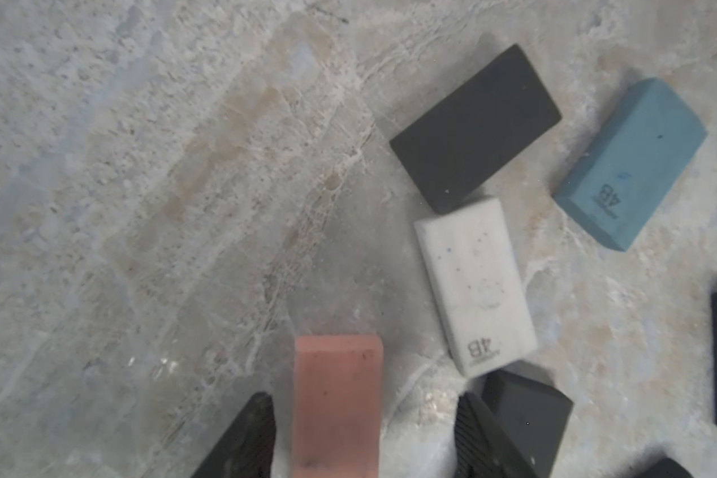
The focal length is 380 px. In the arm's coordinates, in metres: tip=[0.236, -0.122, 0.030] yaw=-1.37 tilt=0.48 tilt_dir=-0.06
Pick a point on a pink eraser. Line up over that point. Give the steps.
Pink eraser: pixel (337, 423)
Spot straight below the gripper: (364, 391)
Error right in the image ≈ -0.007 m
Error up in the image ≈ -0.008 m
Image right, in the arm's axes = (cos(yaw), sin(yaw)) = (cos(-1.37), sin(-1.37)) = (0.199, -0.980)
Image up, in the arm's axes = (-sin(yaw), cos(yaw)) = (0.980, 0.199)
Move = error right · image right + error up · image up = -0.007 · (0.199, -0.980) + (-0.008) · (0.980, 0.199) = (-0.009, 0.005) m
New position = tip + move = (0.236, -0.122) + (-0.009, 0.005) = (0.227, -0.117) m
Distance to move = √((-0.009)² + 0.005²) = 0.010 m
Lined up before the move (within 0.02 m)? 0.010 < 0.02, so yes
